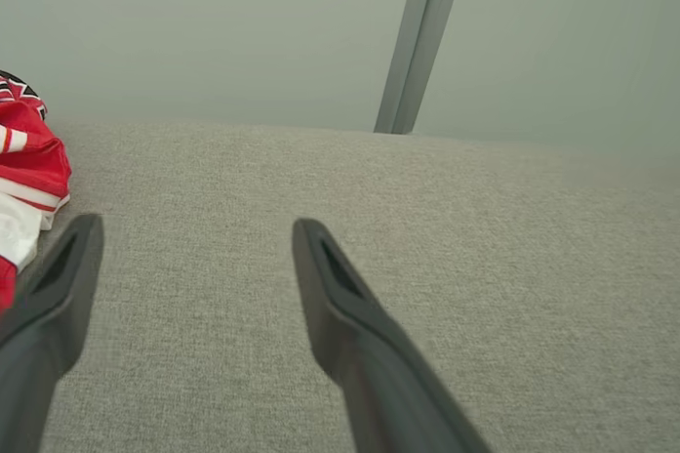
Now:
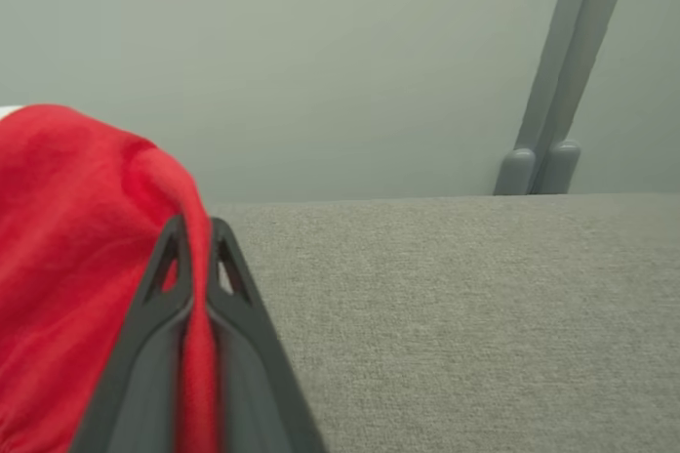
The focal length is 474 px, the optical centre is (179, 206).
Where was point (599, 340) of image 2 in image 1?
[367, 186]
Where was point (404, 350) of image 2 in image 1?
[243, 178]
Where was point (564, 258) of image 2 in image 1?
[364, 154]
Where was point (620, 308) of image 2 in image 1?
[387, 176]
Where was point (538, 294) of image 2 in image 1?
[339, 166]
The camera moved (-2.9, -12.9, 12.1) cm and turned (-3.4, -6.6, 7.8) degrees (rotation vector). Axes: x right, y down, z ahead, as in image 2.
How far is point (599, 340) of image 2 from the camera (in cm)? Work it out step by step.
In image 1: (367, 186)
Lens distortion: too large to triangulate
Depth by eye ≈ 23.1 cm
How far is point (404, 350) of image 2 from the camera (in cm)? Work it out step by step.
In image 1: (243, 178)
Lens distortion: small
With the camera's turn undone = (243, 178) rotated by (3.4, 6.6, -7.8) degrees = (294, 136)
Shift in y = 136 - 350 = -214 px
Pixels from centre = 136 - 206 = -70 px
Depth = (focal length × move down - pixels from centre × move ahead) / shift = (474 × (-12.9) - (-70) × 12.1) / (-214) = (-6114.6 - (-847)) / (-214) = -5267.6 / (-214) = 24.6 cm
